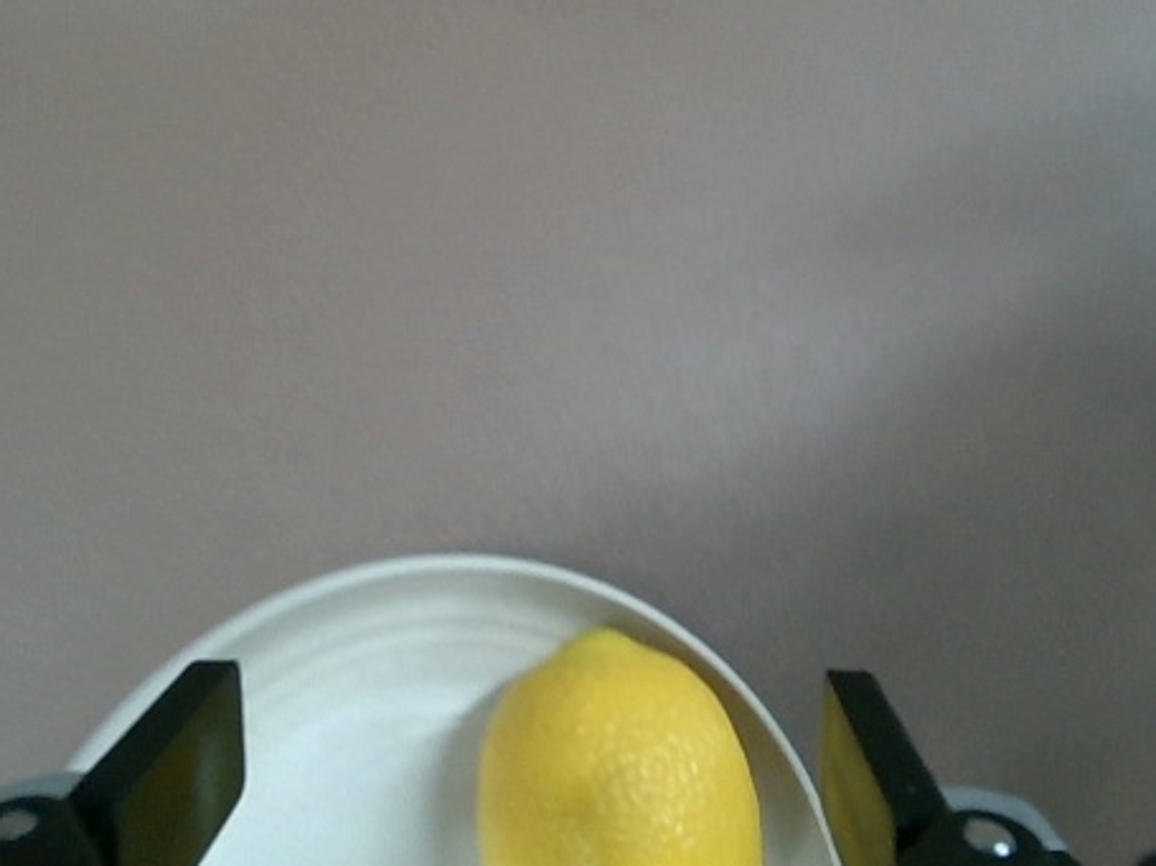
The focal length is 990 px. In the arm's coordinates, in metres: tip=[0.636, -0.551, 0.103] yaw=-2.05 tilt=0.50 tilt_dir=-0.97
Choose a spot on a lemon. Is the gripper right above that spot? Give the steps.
Lemon: pixel (616, 793)
Where the gripper would land: (465, 715)
Gap right in the picture: about 0.026 m
Gap up in the picture: about -0.016 m
Picture right, in the arm's axes = (cos(yaw), sin(yaw)) = (cos(-2.05), sin(-2.05)) = (-0.461, -0.887)
Picture up, in the arm's axes = (-sin(yaw), cos(yaw)) = (0.887, -0.461)
Move = gap right * picture right + gap up * picture up = 0.026 * (-0.461, -0.887) + (-0.016) * (0.887, -0.461) = (-0.026, -0.016) m
New position = tip + move = (0.636, -0.551) + (-0.026, -0.016) = (0.610, -0.567) m
Length of the move = sqrt((-0.026)^2 + (-0.016)^2) = 0.031 m
Lined up (within 0.02 m)? 0.031 >= 0.02, so no
